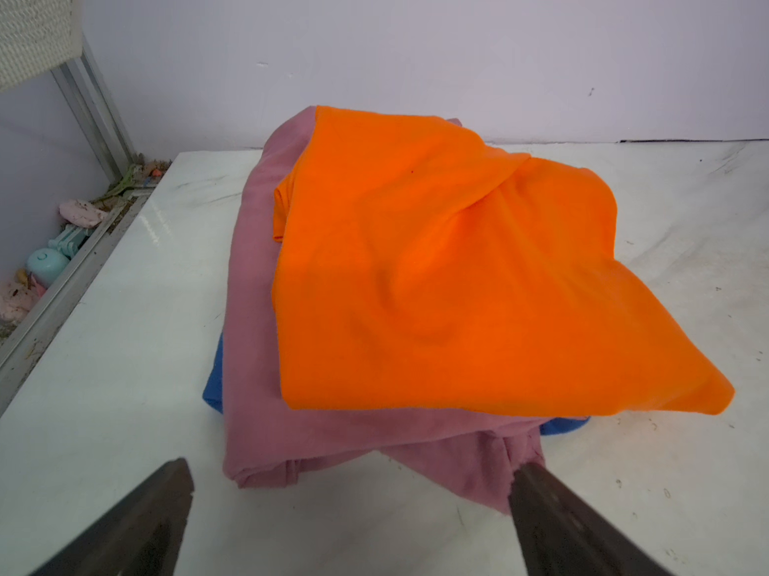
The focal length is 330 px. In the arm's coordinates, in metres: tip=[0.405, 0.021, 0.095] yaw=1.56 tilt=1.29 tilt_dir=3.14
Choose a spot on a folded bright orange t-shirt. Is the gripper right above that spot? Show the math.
Folded bright orange t-shirt: at (443, 277)
Spot straight below the gripper: (360, 548)
Error right in the image ≈ 0.036 m
Error up in the image ≈ 0.069 m
Image right, in the arm's axes = (cos(yaw), sin(yaw)) = (cos(1.56), sin(1.56)) = (0.011, 1.000)
Image up, in the arm's axes = (-sin(yaw), cos(yaw)) = (-1.000, 0.011)
Move = error right × image right + error up × image up = 0.036 × (0.011, 1.000) + 0.069 × (-1.000, 0.011) = (-0.069, 0.037) m
Goal = tip + move = (0.405, 0.021) + (-0.069, 0.037) = (0.336, 0.058) m
Distance to move = √((-0.069)² + 0.037²) = 0.078 m
Lined up (within 0.02 m)? 0.078 ≥ 0.02, so no
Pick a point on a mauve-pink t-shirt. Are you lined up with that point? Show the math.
Mauve-pink t-shirt: at (259, 411)
Spot straight below the gripper: (360, 548)
Error right in the image ≈ -0.042 m
Error up in the image ≈ 0.036 m
Image right, in the arm's axes = (cos(yaw), sin(yaw)) = (cos(1.56), sin(1.56)) = (0.011, 1.000)
Image up, in the arm's axes = (-sin(yaw), cos(yaw)) = (-1.000, 0.011)
Move = error right × image right + error up × image up = -0.042 × (0.011, 1.000) + 0.036 × (-1.000, 0.011) = (-0.036, -0.042) m
Goal = tip + move = (0.405, 0.021) + (-0.036, -0.042) = (0.369, -0.021) m
Distance to move = √((-0.036)² + (-0.042)²) = 0.055 m
Lined up (within 0.02 m)? 0.055 ≥ 0.02, so no
